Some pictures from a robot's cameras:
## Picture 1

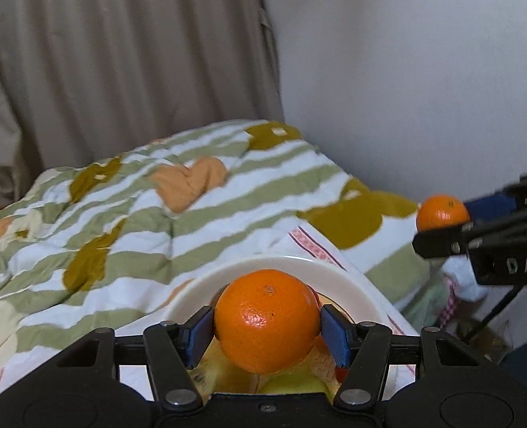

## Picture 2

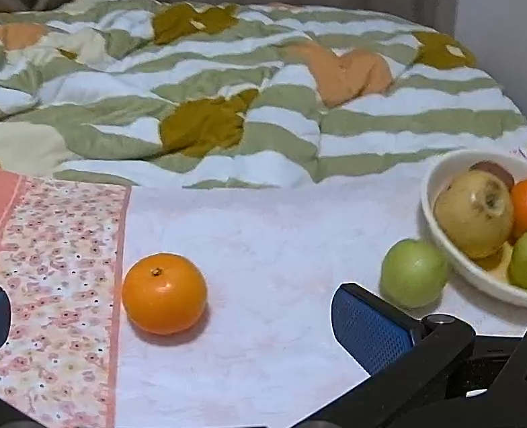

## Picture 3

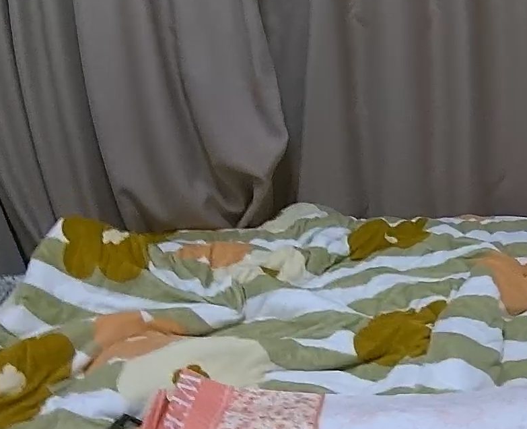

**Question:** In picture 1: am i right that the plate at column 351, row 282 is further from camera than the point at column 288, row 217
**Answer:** nope

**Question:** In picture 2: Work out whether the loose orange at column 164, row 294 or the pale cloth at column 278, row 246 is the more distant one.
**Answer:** I'd go with the pale cloth.

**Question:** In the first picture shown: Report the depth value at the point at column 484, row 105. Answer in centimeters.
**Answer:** About 47 centimetres from the camera.

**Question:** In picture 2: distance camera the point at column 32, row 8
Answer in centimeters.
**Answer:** About 125 centimetres.

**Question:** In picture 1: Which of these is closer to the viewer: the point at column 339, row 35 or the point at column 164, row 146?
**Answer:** The point at column 339, row 35, I think.

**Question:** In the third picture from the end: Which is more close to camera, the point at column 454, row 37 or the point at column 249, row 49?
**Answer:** The point at column 454, row 37 is nearer the lens.

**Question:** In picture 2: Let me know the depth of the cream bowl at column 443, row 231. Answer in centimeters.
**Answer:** Close to 40 centimetres.

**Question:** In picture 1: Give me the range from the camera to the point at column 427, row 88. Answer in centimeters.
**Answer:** It's 60 centimetres away.

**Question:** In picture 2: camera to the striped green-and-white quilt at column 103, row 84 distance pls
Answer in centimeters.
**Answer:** 90 centimetres from the camera.

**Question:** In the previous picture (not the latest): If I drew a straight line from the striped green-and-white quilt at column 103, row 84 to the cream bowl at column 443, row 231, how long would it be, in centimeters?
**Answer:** ~72 centimetres

